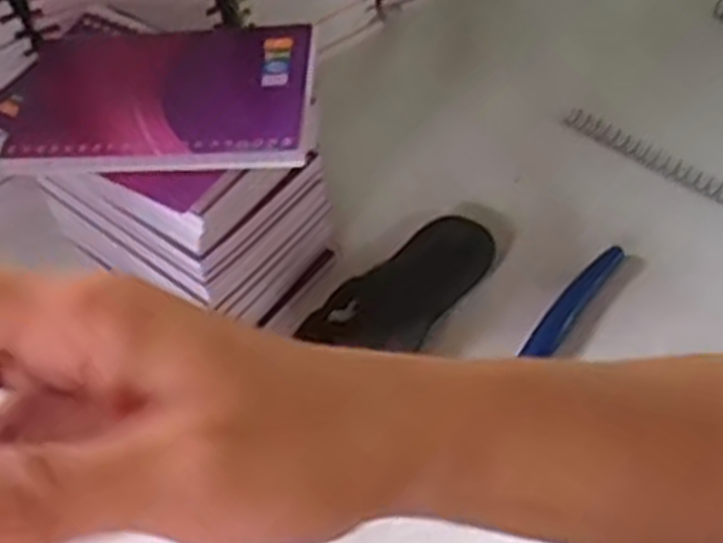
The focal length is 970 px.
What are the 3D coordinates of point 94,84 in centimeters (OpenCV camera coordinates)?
(-12.3, -8.6, 44.8)

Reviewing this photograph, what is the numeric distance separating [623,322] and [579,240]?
0.051 metres

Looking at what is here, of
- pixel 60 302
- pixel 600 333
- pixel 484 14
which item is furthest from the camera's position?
pixel 484 14

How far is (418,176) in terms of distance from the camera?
52.4 cm

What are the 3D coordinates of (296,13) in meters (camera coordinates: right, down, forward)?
(-0.038, -0.152, 0.567)

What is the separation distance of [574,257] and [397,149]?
112 mm

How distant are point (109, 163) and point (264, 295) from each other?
0.123 metres

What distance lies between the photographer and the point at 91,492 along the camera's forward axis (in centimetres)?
17.5

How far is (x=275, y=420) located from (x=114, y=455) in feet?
0.102

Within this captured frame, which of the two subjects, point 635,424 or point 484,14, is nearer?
point 635,424

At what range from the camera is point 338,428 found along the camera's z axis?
20.2 centimetres

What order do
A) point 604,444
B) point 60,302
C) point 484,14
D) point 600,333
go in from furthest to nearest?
point 484,14 → point 600,333 → point 604,444 → point 60,302

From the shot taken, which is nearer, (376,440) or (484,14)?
(376,440)

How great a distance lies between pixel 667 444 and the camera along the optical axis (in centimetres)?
27.0

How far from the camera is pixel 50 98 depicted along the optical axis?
1.465 feet

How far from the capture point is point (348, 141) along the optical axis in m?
0.531

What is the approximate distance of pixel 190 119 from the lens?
16.63 inches

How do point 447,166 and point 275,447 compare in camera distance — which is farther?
point 447,166

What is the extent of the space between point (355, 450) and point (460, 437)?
0.115ft

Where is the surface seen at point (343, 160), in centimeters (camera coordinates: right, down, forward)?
(-1.0, -6.1, 53.4)

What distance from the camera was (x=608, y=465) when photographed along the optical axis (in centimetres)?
26.2

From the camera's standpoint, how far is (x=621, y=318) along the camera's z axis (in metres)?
0.487

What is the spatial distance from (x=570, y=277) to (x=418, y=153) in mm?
105
